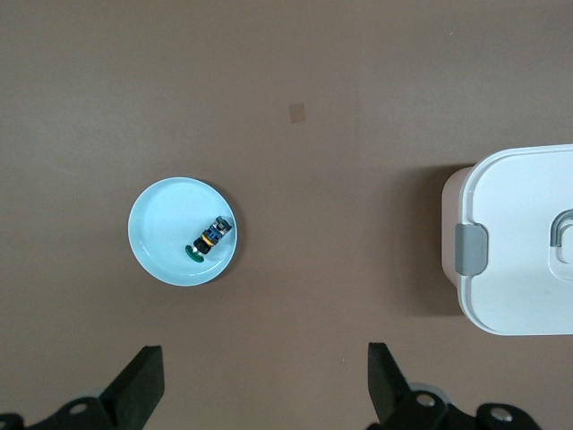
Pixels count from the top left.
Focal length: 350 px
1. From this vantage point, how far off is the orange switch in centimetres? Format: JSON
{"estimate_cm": null}
2. At which pixel can you see the light blue plate, and how far away, in centimetres? Format: JSON
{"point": [158, 242], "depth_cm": 59.7}
3. Can you see a green cap? Format: JSON
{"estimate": true}
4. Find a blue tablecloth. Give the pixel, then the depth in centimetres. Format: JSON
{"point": null, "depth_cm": null}
5. Tell me how far it is between the spot at pixel [306, 415] and the spot at pixel [406, 310]. Answer in centimetres. Format: JSON
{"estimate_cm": 26.7}
6. From this vantage point, how far off is the white box in centimetres? Format: JSON
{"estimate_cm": 41.6}
